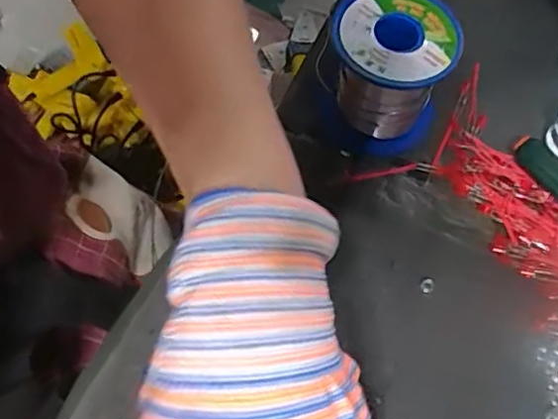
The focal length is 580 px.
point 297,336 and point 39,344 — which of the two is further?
point 39,344

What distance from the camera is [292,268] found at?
172 millimetres

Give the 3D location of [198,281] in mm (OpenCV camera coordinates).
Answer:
(-22, 21, 170)

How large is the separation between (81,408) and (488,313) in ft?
0.643

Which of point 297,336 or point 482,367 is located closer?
point 297,336

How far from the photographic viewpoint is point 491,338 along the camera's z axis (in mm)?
275

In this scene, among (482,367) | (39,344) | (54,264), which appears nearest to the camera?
(482,367)

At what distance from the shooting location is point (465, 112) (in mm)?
341

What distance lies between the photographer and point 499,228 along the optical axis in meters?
0.303

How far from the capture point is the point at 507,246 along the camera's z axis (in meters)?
0.293

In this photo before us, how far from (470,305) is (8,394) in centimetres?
23.0

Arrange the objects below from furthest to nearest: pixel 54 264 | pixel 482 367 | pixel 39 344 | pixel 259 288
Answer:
pixel 54 264
pixel 39 344
pixel 482 367
pixel 259 288

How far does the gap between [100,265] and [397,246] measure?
190mm

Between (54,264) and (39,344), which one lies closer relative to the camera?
(39,344)

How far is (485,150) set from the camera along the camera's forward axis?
324 mm

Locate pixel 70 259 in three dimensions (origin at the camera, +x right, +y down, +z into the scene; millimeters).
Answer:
(-125, 30, 365)

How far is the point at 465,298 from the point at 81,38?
1031 mm

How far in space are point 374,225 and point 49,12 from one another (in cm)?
103.7

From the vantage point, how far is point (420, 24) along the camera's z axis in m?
0.291

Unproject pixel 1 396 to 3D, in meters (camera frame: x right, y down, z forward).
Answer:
(-0.131, 0.090, 0.289)

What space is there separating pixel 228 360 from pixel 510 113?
0.293m

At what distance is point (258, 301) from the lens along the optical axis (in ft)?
0.537

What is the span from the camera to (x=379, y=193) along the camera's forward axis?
314 millimetres
